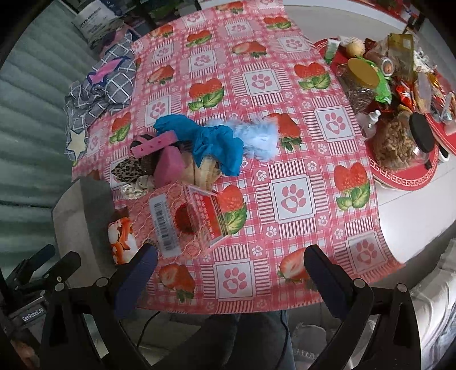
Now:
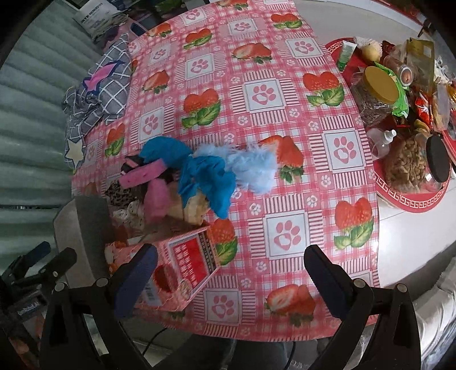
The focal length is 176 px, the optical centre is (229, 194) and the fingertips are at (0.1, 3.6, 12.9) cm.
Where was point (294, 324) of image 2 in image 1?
[312, 289]
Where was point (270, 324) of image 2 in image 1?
[286, 292]
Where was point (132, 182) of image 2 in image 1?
[145, 150]
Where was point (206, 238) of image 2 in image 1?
[217, 203]
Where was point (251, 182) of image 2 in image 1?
[256, 150]
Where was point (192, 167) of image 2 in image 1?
[206, 131]
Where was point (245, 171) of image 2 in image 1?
[252, 138]
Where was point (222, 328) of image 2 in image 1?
[236, 303]
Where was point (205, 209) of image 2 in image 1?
[215, 176]
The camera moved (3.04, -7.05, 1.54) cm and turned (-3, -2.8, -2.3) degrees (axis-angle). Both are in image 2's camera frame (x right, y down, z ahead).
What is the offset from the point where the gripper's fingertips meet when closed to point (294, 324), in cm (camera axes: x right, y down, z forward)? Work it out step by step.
Match in image 1: (312, 289)
Lens distortion: too large to triangulate
Depth by eye ≈ 21.8 cm
Right of the camera ≈ 10.8 cm
Down from the camera ≈ 21.7 cm
From the fingertips = (right, down, depth) − fingertips = (10.8, 21.7, 21.8) − (0.1, 3.6, 12.9) = (10.7, 18.1, 8.9) cm
Between the fingers? no
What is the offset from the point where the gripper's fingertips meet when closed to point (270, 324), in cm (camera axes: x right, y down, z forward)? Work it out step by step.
Match in image 1: (286, 292)
Lens distortion: too large to triangulate
Depth by eye ≈ 23.5 cm
Right of the camera ≈ 7.0 cm
Down from the camera ≈ 22.3 cm
From the fingertips = (right, down, depth) − fingertips = (7.0, 22.3, 23.5) − (0.1, 3.6, 12.9) = (6.9, 18.7, 10.6) cm
Between the fingers? no
